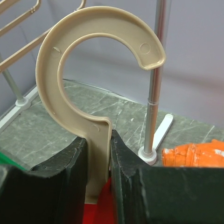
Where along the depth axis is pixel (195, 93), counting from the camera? 0.617 metres from the camera.
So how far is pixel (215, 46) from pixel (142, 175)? Estimated: 0.563 metres.
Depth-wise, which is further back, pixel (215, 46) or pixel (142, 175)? Farther: pixel (215, 46)
